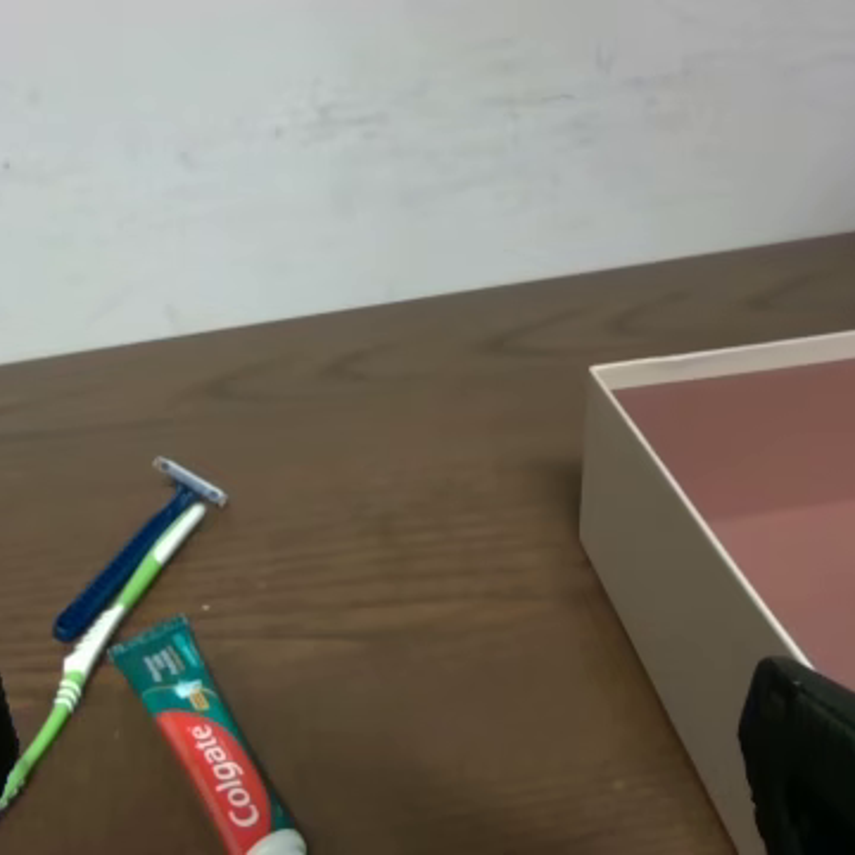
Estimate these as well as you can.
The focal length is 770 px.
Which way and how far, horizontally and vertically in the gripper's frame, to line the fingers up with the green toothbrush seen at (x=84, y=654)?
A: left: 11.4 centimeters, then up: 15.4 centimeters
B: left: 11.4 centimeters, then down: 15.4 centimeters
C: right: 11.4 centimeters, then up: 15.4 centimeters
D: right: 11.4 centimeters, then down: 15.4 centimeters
B
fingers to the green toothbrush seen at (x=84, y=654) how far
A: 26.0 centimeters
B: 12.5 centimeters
A
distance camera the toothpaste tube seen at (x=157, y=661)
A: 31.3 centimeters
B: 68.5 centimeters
A
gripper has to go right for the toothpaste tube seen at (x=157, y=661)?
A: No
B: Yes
A
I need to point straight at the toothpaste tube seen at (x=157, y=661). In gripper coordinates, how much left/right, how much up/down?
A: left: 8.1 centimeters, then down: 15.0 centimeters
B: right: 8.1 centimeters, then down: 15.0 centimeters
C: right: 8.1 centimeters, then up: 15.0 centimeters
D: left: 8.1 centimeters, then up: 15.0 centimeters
A
